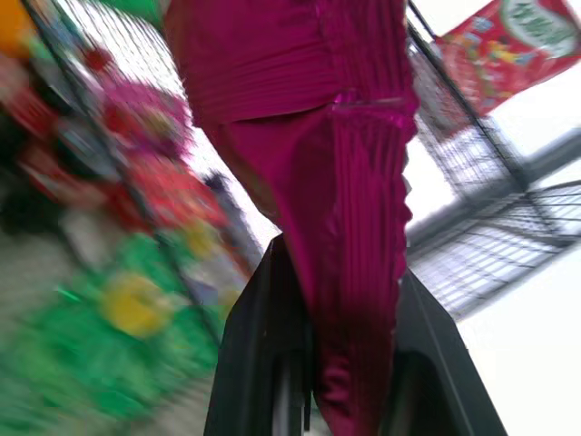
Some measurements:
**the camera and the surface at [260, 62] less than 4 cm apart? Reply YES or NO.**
NO

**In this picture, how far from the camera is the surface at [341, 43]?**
roughly 6 cm

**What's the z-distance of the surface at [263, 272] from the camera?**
roughly 7 cm

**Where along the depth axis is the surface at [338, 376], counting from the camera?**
roughly 6 cm

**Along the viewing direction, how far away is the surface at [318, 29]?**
roughly 6 cm

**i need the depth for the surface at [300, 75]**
roughly 7 cm

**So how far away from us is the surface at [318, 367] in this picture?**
roughly 7 cm

